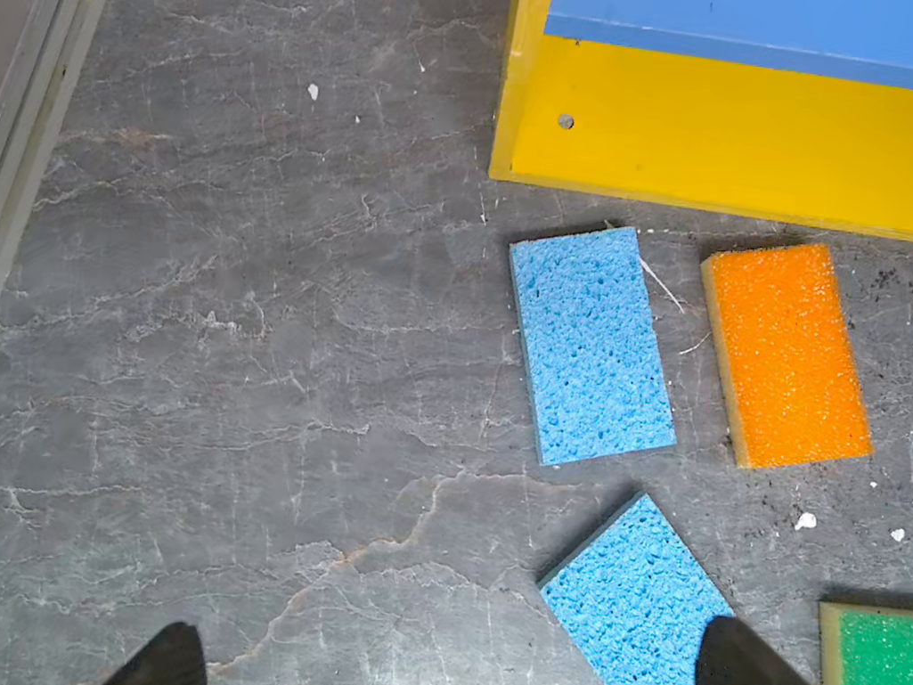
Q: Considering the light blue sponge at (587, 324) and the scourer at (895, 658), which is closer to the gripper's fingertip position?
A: the light blue sponge
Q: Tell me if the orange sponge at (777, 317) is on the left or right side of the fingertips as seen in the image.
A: right
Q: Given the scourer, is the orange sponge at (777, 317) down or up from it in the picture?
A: up
